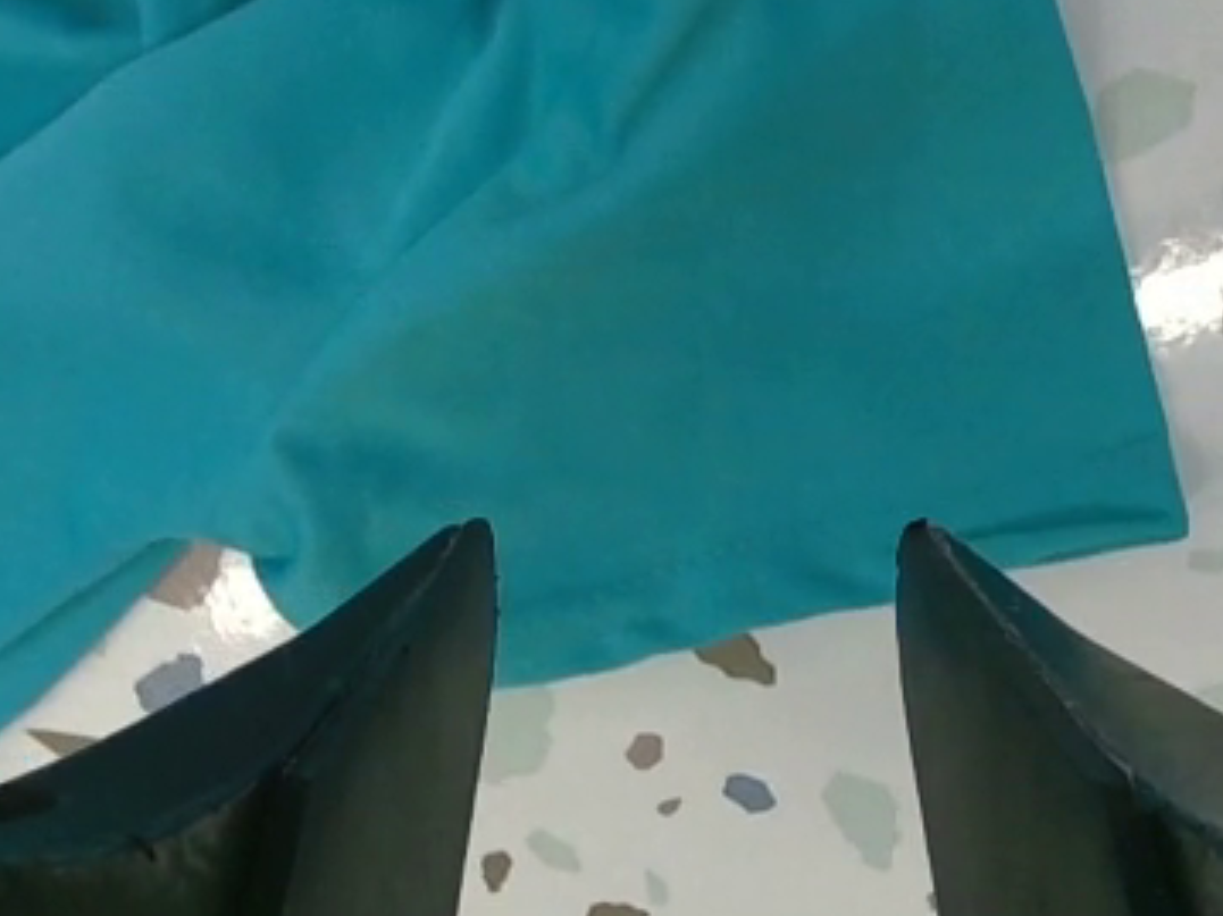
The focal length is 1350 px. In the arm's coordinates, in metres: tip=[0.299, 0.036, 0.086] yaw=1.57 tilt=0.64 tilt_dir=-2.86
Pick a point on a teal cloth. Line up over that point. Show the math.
Teal cloth: pixel (304, 66)
Where the gripper would land: (786, 394)
Gap right in the picture ≈ -0.074 m
Gap up in the picture ≈ 0.052 m
Picture right, in the arm's axes = (cos(yaw), sin(yaw)) = (cos(1.57), sin(1.57)) = (0.001, 1.000)
Picture up, in the arm's axes = (-sin(yaw), cos(yaw)) = (-1.000, 0.001)
Move = gap right × picture right + gap up × picture up = -0.074 × (0.001, 1.000) + 0.052 × (-1.000, 0.001) = (-0.052, -0.074) m
Goal = tip + move = (0.299, 0.036) + (-0.052, -0.074) = (0.247, -0.038) m
Distance to move = √((-0.052)² + (-0.074)²) = 0.090 m
Lined up before moving (within 0.02 m)? 0.090 ≥ 0.02, so no
